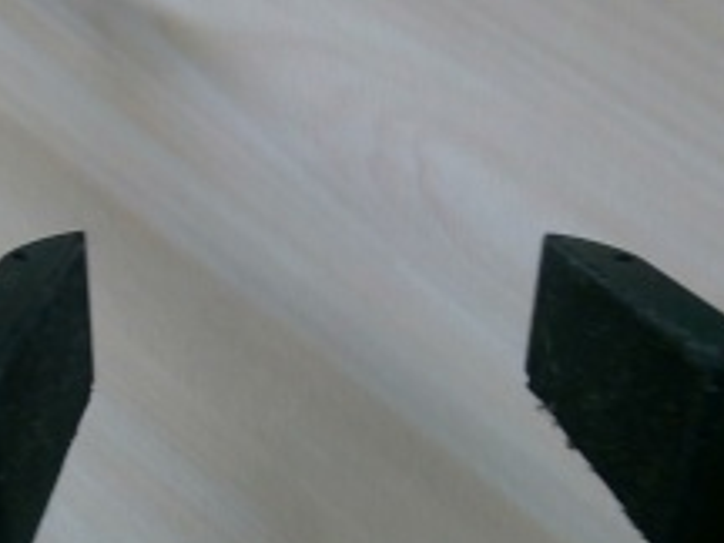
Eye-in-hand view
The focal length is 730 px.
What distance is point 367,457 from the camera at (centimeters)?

It's roughly 19.9 centimeters from the lens.

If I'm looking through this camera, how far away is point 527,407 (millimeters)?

Point 527,407 sits about 209 millimeters away.

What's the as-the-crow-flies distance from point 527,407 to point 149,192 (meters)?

About 0.121 meters, straight-line.

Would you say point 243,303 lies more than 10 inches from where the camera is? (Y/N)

N

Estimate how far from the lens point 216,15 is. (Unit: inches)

Looks like 8.6 inches.

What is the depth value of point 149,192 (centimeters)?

It's 20.4 centimeters away.

